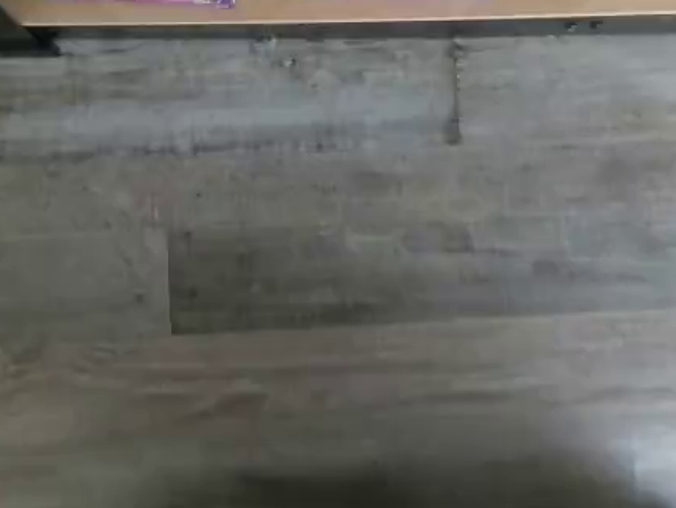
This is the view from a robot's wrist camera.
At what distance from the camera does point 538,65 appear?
78.6 centimeters
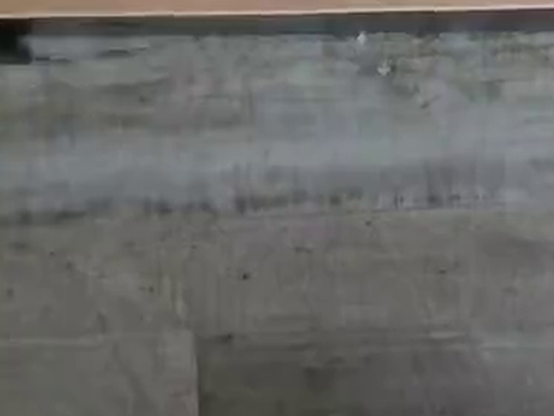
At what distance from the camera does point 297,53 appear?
58.0 centimeters
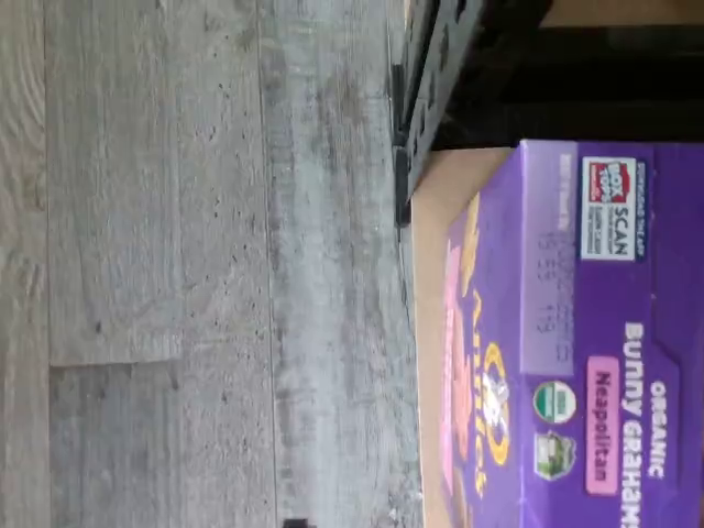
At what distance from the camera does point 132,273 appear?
43.3 centimeters
